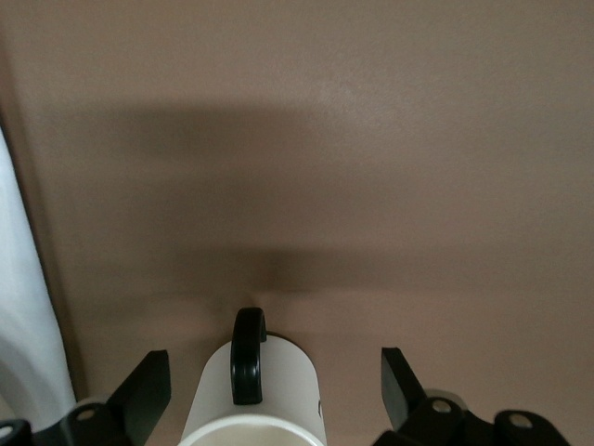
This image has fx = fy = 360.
### What's the depth to pixel (461, 327)?
A: 104 mm
B: 268 mm
C: 167 mm
B

### Estimate how far from the lens pixel (522, 430) is.
A: 50 mm
B: 15 mm
C: 91 mm
D: 28 mm
C

### Say whether the mug at (255, 395) is located less than 90 mm from the camera that shot this.
A: No
B: Yes
A

